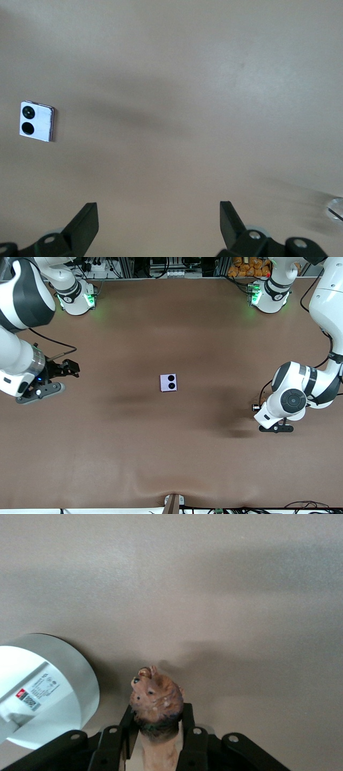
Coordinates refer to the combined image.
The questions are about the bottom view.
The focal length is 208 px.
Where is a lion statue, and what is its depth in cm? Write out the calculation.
Location: (155, 704)
Opposite edges: (133, 718), (178, 718)
Apparent size = 178 - 133 = 45 px
Actual size ~ 2.7 cm
Distance from the camera = focal length * actual size / apparent size = 208 * 2.7 / 45 = 12.5 cm
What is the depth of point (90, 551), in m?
0.174
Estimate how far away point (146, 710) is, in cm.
11.8
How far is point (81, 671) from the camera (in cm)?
20.0
